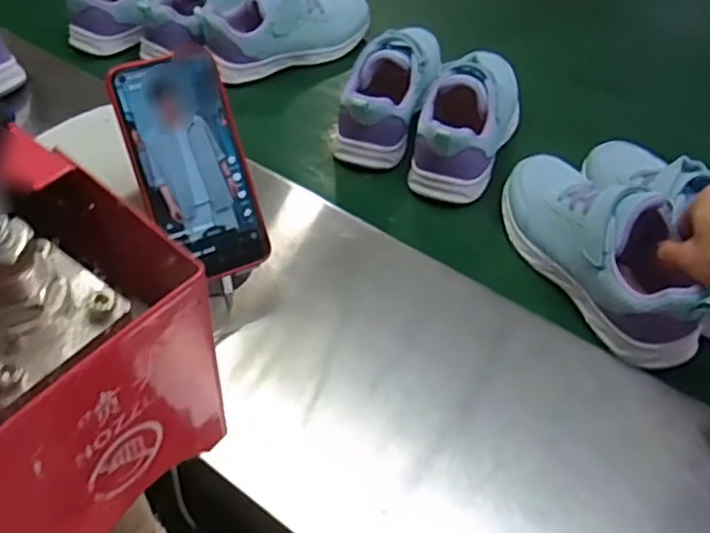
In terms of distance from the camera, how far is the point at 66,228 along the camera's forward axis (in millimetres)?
191

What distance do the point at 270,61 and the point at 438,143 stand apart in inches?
10.64

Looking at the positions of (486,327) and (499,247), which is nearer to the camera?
(486,327)

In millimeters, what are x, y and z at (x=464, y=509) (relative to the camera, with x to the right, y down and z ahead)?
(74, 165, 478)

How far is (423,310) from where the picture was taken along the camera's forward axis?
20.79 inches

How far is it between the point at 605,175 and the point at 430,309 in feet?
0.717

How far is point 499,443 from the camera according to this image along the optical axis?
482 millimetres

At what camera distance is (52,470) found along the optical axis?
15.6 centimetres

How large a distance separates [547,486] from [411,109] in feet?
1.184

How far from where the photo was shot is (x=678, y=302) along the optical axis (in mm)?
481

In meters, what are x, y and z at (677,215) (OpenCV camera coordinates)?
(0.250, -0.040, 0.532)

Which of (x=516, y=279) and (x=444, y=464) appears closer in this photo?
(x=444, y=464)

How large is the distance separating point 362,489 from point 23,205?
0.366 m

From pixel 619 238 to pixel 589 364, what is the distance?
0.318 ft

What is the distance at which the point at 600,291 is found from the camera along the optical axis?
522 millimetres

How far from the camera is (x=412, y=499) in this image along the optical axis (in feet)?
1.597

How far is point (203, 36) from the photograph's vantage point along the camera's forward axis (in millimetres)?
724

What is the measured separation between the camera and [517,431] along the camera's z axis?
0.479 m

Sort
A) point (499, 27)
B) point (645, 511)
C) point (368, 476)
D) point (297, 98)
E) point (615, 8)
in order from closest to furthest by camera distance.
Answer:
point (645, 511), point (368, 476), point (297, 98), point (615, 8), point (499, 27)

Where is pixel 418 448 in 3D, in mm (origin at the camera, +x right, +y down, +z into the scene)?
(45, 129, 495)

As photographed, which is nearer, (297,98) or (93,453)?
(93,453)

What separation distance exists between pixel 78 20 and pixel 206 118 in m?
0.377

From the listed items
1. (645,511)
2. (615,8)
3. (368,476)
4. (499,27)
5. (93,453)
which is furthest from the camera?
(499,27)
